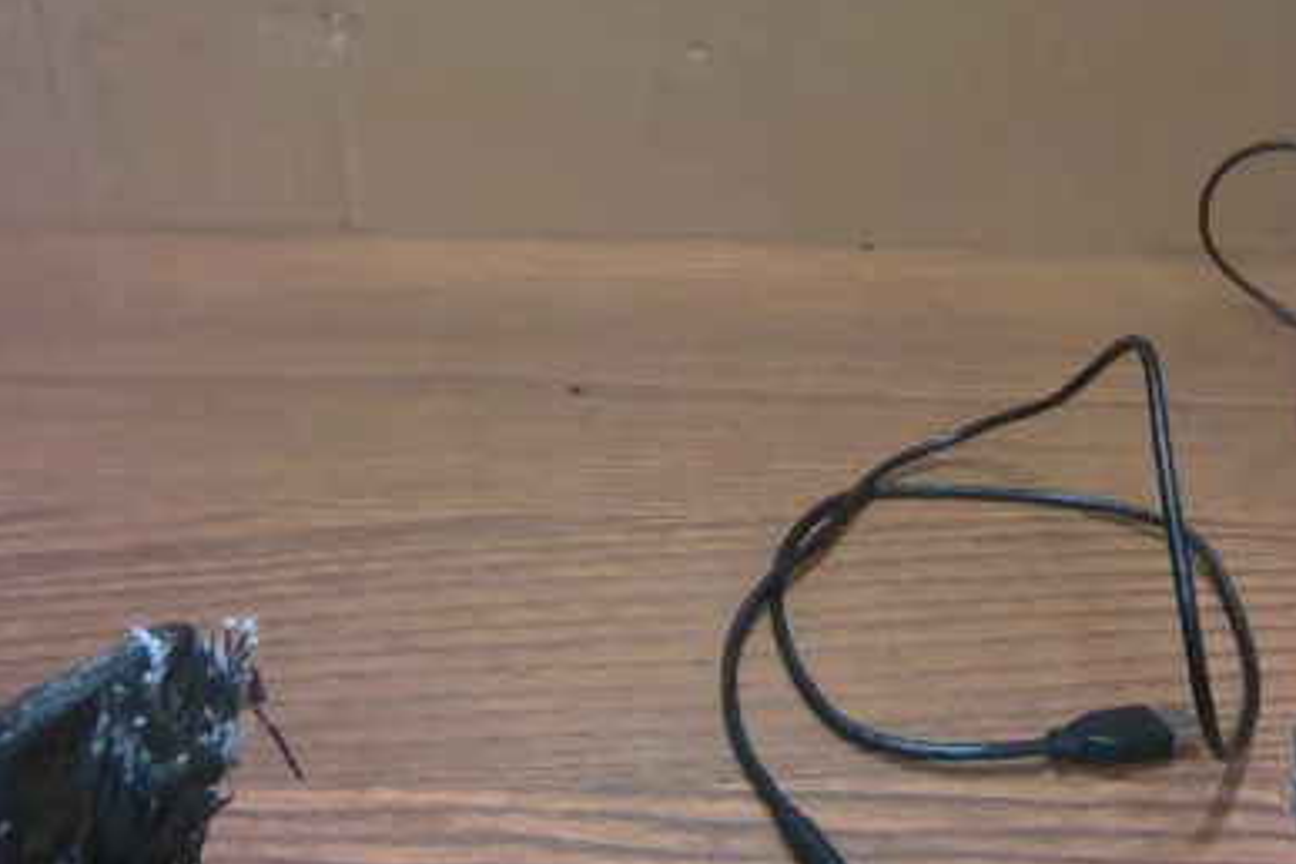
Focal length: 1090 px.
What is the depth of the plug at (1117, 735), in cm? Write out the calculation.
Actual span ≈ 3.9 cm
Opposite edges: (1049, 742), (1179, 730)
Span in pixels = sqrt((1179 - 1049)^2 + (742 - 730)^2) = 131 px
Distance from the camera = focal length * actual span / span in pixels = 1090 * 3.9 / 131 = 32.5 cm
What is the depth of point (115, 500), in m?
0.394
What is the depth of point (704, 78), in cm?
59.4
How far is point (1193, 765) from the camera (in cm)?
31.1
